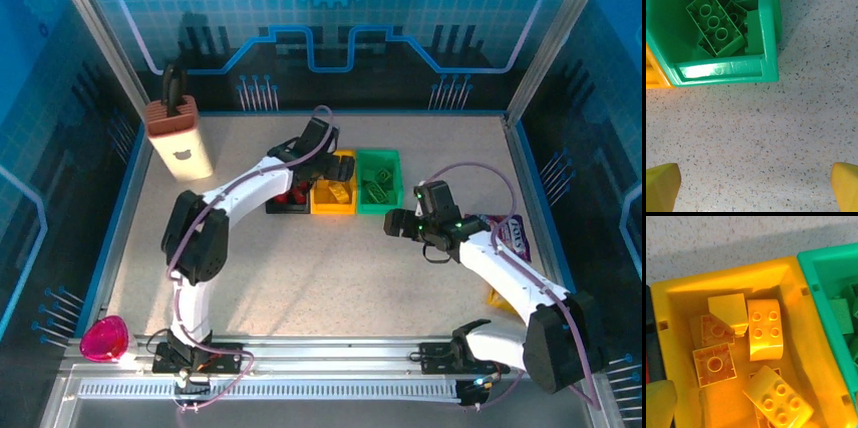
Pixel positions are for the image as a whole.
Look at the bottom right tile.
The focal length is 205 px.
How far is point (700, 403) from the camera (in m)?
0.172
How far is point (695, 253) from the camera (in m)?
0.248
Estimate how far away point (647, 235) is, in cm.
24.6
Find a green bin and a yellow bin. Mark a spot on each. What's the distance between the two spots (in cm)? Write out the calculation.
Green bin: at (857, 250), depth ≈ 18.5 cm
Yellow bin: at (726, 279), depth ≈ 16.9 cm
Difference across the image ≈ 12.0 cm
Depth difference = 18.5 − 16.9 = 1.6 cm
Distance = √(difference across the image² + depth difference²) = √(12.0² + 1.6²) = 12.1 cm
